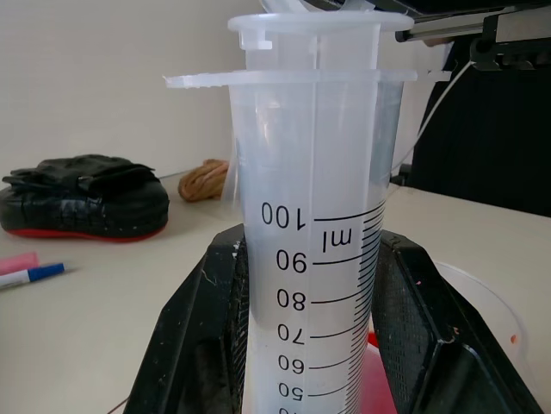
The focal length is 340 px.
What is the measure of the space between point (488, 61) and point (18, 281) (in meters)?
0.416

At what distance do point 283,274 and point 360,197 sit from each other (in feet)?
0.080

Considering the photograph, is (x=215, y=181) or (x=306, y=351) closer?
(x=306, y=351)

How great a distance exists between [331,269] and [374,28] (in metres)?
0.051

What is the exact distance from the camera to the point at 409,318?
6.6 centimetres

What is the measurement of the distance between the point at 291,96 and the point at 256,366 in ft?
0.237

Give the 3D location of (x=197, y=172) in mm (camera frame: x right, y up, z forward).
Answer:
(-124, 58, 562)

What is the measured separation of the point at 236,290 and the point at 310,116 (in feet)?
0.126

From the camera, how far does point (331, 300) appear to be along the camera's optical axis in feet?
0.258

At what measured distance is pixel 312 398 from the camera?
0.297 ft

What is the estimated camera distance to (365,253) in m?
0.078

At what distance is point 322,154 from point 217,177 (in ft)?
1.652

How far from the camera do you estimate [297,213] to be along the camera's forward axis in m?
0.071

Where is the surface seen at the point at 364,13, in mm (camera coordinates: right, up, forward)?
(18, 38, 66)

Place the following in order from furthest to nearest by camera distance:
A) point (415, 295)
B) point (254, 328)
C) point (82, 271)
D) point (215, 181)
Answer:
1. point (215, 181)
2. point (82, 271)
3. point (254, 328)
4. point (415, 295)

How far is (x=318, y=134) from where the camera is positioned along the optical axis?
0.218 feet

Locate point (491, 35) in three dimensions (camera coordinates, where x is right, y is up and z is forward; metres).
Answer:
(0.062, 0.049, 0.096)

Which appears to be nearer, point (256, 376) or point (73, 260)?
point (256, 376)

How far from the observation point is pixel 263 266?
3.17 inches

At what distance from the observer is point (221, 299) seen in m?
0.065

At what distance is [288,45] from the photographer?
0.218ft

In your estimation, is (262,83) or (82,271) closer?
(262,83)

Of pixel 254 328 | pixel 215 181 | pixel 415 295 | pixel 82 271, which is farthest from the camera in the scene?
pixel 215 181
